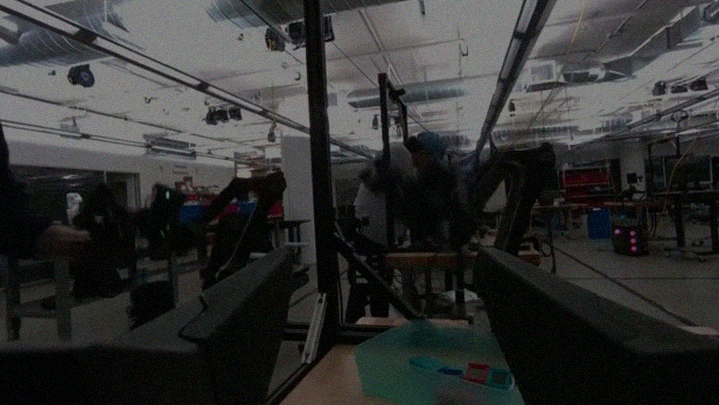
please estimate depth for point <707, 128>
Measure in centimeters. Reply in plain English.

Around 539 centimeters.

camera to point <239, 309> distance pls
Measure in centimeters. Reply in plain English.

Roughly 7 centimeters from the viewpoint.

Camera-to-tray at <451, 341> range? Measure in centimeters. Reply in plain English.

It's about 69 centimeters away.

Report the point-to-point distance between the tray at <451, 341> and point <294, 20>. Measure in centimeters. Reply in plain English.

approx 295 centimeters

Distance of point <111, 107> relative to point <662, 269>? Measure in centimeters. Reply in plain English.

Straight line: 745 centimeters.

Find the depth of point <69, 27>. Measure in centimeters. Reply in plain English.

Somewhere near 242 centimeters.

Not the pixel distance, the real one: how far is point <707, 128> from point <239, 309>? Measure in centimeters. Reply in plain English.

Best guess: 735 centimeters.

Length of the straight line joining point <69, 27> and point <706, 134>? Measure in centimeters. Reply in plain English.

Approximately 740 centimeters.

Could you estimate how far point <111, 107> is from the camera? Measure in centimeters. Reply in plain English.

Around 531 centimeters.

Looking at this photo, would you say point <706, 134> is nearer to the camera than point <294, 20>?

no

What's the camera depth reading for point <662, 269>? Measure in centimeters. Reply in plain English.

Around 444 centimeters.

